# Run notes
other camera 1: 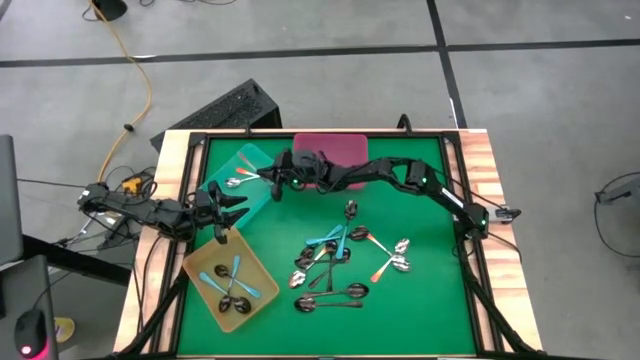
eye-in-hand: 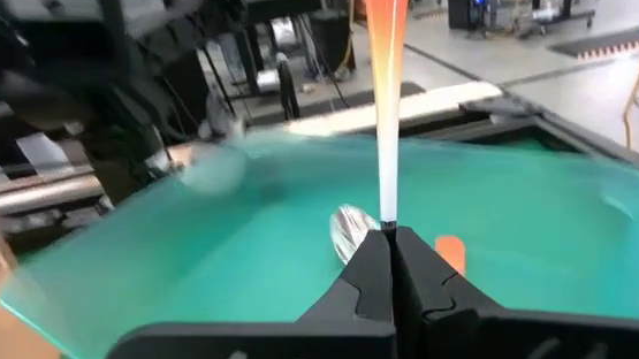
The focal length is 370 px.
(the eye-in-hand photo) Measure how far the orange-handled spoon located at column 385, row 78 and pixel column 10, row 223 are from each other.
369 mm.

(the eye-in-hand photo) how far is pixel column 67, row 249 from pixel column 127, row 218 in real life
33 mm.

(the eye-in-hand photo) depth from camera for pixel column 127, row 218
222 mm.

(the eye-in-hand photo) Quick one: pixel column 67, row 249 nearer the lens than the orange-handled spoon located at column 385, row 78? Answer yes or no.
No.

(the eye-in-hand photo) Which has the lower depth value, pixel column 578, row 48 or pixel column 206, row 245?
Pixel column 206, row 245.

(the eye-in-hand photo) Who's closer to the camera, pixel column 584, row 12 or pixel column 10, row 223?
Pixel column 10, row 223.

